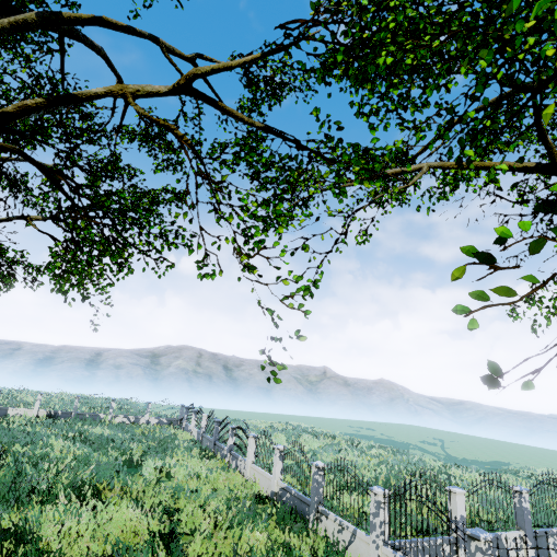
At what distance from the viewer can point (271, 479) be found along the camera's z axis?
1583cm

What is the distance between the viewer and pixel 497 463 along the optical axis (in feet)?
125

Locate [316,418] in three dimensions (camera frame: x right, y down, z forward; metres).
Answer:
(7.86, 29.14, 74.54)

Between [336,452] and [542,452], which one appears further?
[542,452]

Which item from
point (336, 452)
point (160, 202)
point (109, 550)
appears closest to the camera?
point (109, 550)

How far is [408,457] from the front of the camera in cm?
3123

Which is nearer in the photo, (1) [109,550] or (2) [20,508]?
(1) [109,550]

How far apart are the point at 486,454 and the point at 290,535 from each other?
43.8 metres

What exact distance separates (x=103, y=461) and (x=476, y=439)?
70.2 meters

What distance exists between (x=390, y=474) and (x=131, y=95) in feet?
72.5

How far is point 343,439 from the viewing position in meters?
38.2

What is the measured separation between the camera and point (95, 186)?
1195 cm

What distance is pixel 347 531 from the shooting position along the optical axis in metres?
11.2

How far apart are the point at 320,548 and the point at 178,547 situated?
4.17 m

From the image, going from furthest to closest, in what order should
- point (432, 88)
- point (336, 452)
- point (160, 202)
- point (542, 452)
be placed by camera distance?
1. point (542, 452)
2. point (336, 452)
3. point (160, 202)
4. point (432, 88)

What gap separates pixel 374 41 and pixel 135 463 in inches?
848

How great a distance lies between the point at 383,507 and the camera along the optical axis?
10.3m

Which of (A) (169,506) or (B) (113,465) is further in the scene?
(B) (113,465)

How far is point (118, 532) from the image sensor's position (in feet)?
34.3

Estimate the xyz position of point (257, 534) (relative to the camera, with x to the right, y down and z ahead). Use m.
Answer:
(-0.68, 8.02, 11.23)

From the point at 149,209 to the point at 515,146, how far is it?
2650 centimetres

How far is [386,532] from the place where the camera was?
1015cm

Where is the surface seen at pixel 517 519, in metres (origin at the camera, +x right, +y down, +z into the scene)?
(8.35, 8.42, 12.83)
